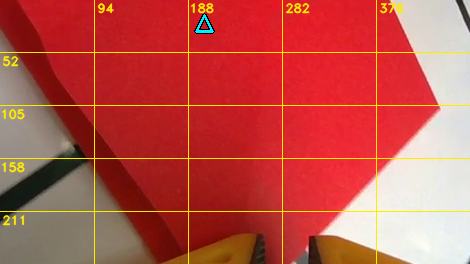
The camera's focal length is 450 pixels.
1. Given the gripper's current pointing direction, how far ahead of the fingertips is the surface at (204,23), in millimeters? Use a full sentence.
Projected onto the approach axis, the distance from the fingertips to the surface at (204,23) comes to 25 millimetres.
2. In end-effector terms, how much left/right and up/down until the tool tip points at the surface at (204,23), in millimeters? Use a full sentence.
To aim the arm at the surface at (204,23), jog it 18 millimetres to the left and 43 millimetres up.
